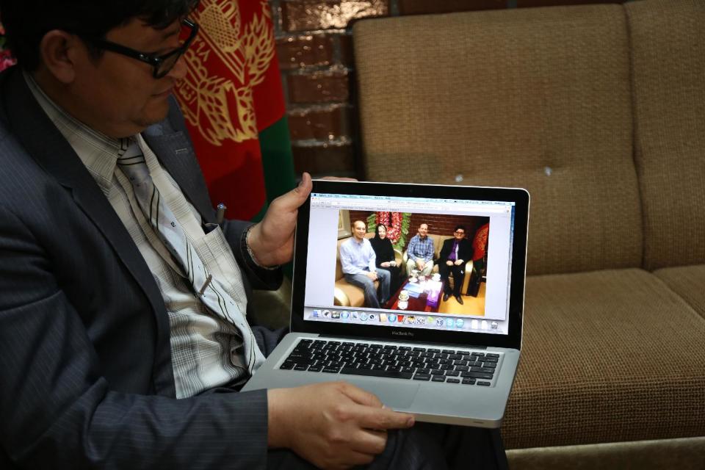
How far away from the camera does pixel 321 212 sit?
1.06 metres

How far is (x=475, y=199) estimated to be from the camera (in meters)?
1.03

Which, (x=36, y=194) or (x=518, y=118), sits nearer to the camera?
(x=36, y=194)

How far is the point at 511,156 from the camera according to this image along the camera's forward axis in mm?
1575

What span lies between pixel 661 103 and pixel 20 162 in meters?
1.31

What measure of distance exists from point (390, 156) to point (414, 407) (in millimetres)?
805

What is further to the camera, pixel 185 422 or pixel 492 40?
pixel 492 40

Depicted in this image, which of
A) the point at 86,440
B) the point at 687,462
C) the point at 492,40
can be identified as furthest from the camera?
the point at 492,40

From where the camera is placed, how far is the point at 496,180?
1.58 m

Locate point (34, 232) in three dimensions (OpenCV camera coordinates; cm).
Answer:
(-34, 0, 78)

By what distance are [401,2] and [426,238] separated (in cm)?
84

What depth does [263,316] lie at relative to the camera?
1.33 meters

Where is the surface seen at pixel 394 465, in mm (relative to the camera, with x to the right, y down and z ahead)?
(49, 267, 830)

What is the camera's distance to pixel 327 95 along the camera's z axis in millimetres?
1722

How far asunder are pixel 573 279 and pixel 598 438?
0.43 m

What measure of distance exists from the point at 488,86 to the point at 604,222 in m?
0.39

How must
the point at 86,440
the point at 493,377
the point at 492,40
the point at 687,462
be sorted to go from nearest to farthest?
the point at 86,440, the point at 493,377, the point at 687,462, the point at 492,40

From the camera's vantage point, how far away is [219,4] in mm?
1348

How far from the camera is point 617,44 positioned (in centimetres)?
156

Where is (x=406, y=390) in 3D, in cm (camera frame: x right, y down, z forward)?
(7, 20, 90)

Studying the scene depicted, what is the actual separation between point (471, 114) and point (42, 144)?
0.96 m

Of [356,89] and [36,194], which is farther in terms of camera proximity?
[356,89]

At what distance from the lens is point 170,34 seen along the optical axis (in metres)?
0.86
